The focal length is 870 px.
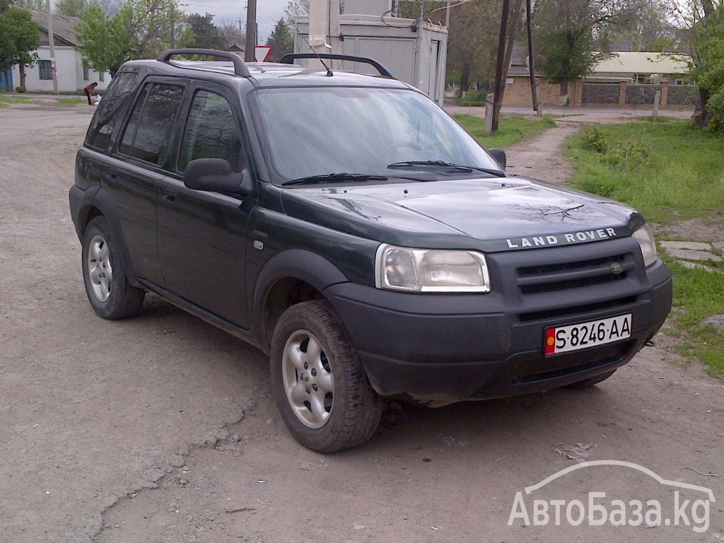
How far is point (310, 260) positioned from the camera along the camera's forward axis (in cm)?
407

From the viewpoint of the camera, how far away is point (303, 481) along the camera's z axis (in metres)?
3.95

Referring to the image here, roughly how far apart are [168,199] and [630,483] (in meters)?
3.05

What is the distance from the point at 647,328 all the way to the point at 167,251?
112 inches

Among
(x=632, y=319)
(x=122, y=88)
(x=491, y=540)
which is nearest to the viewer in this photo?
(x=491, y=540)

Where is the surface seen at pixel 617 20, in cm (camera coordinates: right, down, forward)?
(1665, -1638, 5647)

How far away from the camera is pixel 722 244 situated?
8.99m

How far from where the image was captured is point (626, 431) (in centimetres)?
454

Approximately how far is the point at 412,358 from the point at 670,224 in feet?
24.3

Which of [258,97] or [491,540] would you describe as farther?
[258,97]

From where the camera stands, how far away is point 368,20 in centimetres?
1919

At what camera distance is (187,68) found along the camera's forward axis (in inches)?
221

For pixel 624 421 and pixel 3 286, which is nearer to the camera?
pixel 624 421

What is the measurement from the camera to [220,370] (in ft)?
17.7

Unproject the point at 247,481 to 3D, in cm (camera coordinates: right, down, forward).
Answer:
(-52, 95, 393)

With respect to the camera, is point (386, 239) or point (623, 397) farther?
point (623, 397)

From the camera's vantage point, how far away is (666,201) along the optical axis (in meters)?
11.6

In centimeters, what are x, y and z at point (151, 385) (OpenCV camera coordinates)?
(-123, 67, 509)

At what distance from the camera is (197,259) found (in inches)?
197

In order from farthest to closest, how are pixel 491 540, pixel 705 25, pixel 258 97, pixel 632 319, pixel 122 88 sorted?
pixel 705 25 > pixel 122 88 > pixel 258 97 > pixel 632 319 > pixel 491 540

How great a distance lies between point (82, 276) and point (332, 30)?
5.74m

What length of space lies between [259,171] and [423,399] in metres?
1.53

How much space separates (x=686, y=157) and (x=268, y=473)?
654 inches
